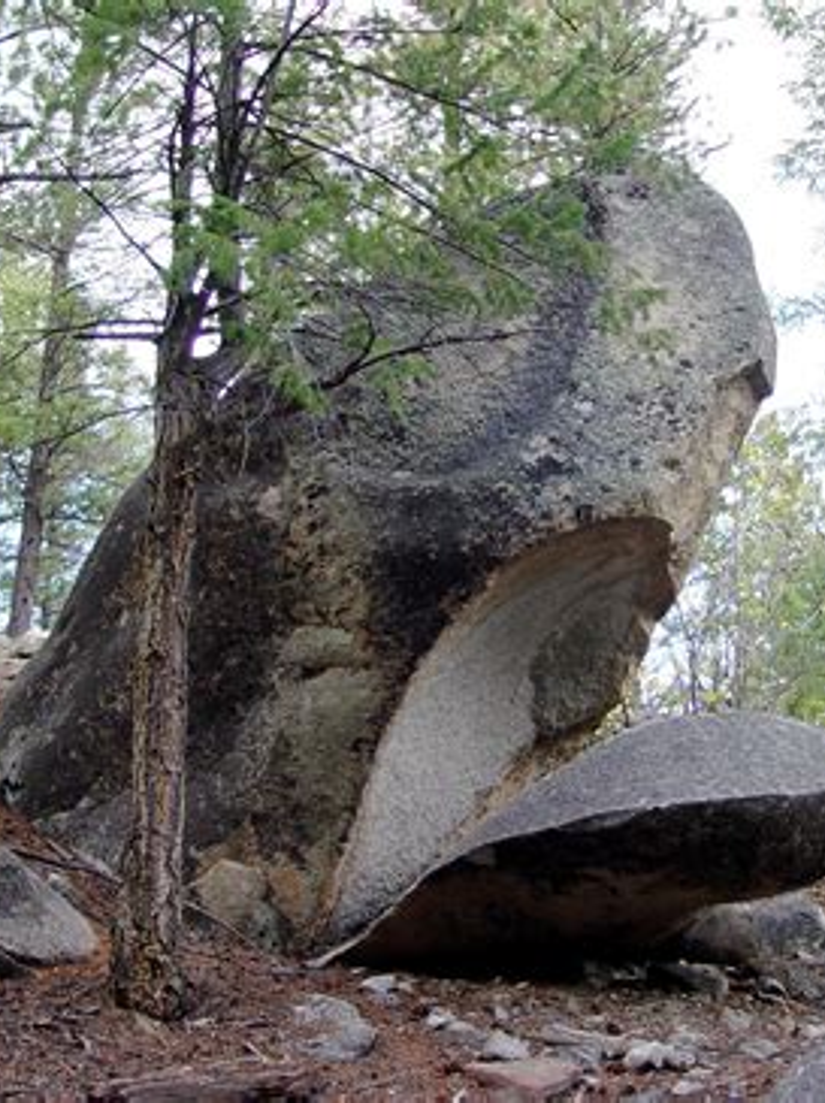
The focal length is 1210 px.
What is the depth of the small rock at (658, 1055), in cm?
421.5
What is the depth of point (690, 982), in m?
5.31
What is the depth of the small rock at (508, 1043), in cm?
421.5
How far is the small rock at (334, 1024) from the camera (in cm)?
421.5
